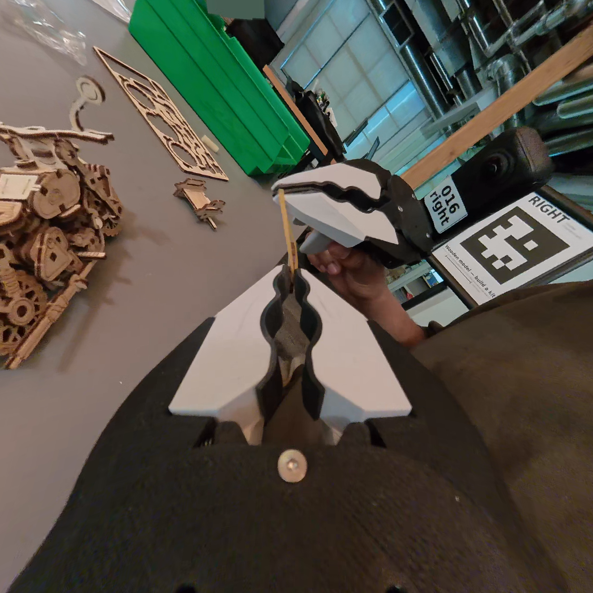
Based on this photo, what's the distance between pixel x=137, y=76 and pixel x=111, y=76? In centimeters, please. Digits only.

6.3

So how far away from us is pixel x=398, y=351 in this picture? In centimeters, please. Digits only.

8.2

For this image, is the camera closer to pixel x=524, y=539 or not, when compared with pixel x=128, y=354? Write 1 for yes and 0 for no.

1

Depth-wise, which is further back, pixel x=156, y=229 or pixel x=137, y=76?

pixel x=137, y=76

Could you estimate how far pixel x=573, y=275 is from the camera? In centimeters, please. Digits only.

221.7

